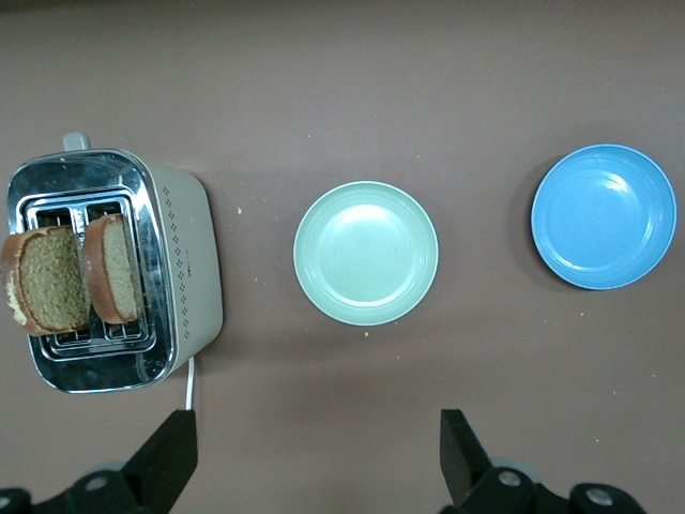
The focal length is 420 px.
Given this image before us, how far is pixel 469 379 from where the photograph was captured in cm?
60.4

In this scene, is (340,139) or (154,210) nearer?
(154,210)

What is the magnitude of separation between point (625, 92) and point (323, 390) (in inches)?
23.52

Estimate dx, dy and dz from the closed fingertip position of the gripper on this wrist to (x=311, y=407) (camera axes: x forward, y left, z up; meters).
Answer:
(0.446, 0.040, -0.153)

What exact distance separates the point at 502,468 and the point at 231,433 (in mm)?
584

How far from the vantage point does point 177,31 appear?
0.574 m

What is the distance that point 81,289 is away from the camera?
1.403ft

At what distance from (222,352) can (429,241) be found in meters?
0.340

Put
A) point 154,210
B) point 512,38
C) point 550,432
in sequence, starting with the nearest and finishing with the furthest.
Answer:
point 154,210
point 512,38
point 550,432

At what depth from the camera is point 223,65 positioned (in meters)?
0.577

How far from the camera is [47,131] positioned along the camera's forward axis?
1.926 ft

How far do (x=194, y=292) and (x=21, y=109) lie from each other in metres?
0.393

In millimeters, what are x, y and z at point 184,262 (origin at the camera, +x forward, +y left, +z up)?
(463, 181, -2)

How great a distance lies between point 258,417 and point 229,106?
0.451 metres

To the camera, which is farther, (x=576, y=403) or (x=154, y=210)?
(x=576, y=403)

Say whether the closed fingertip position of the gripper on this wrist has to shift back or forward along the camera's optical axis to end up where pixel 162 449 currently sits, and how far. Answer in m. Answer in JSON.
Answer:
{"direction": "back", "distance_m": 0.041}

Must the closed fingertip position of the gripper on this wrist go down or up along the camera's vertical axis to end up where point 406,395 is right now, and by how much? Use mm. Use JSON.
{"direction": "down", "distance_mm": 135}

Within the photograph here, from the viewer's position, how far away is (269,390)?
610 millimetres

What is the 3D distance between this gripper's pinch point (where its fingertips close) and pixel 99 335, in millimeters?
359

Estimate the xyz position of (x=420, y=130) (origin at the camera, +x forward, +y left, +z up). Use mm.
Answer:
(579, -104, 184)

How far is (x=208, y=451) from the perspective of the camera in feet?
2.027

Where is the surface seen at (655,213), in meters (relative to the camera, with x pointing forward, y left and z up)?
(0.562, -0.424, 0.065)

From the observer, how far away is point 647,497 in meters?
0.612

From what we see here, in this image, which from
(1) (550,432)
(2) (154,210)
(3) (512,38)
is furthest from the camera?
(1) (550,432)

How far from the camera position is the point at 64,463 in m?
0.620

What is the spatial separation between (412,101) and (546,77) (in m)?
0.188

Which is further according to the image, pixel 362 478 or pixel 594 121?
pixel 362 478
